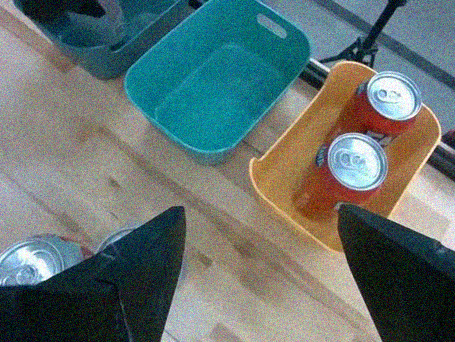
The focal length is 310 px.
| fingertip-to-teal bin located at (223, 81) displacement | 0.036 m left; 0.019 m up; 0.352 m forward |
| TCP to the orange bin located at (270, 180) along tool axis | 0.263 m |
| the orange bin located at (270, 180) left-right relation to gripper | Right |
